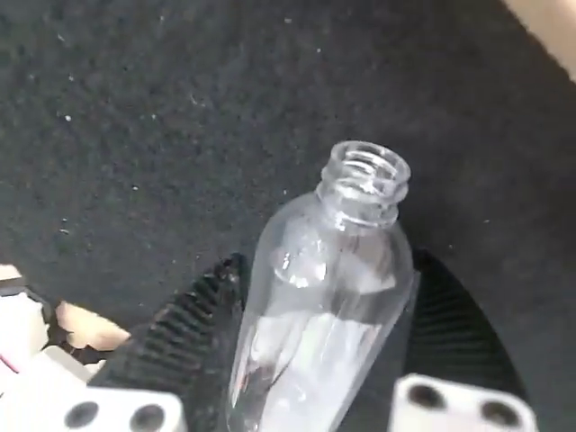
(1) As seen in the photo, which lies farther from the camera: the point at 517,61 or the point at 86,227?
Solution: The point at 86,227
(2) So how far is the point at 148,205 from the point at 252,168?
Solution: 41 mm
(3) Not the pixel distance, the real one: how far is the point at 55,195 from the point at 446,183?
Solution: 129 mm
